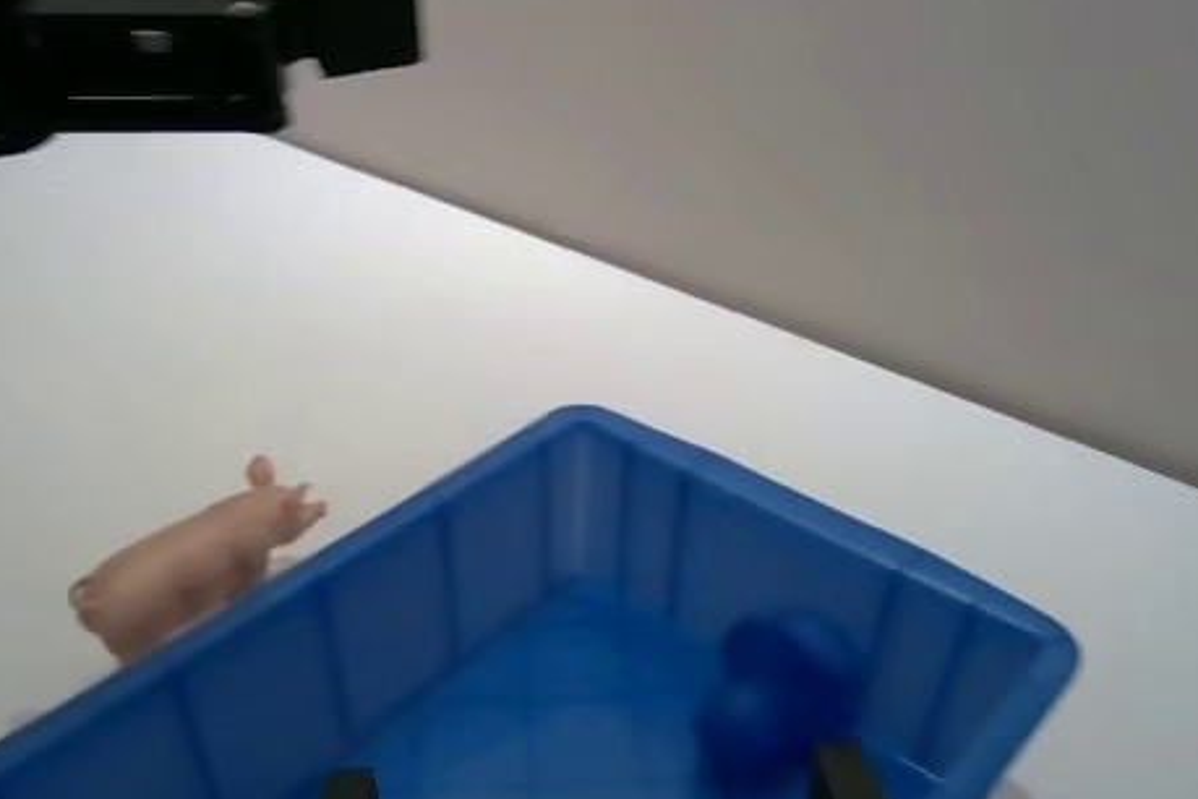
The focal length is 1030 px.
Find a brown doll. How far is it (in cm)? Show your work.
Location: (199, 565)
Edge pixels: (94, 632), (307, 485)
Size in the image = √((307 − 94)² + (632 − 485)²) = 259 px
Real size ≈ 8.4 cm
Depth = focal length × real size / size in the image = 1030 × 8.4 / 259 = 33.4 cm
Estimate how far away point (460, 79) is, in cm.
61.9
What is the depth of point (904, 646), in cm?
29.9
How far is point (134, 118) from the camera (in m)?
0.156
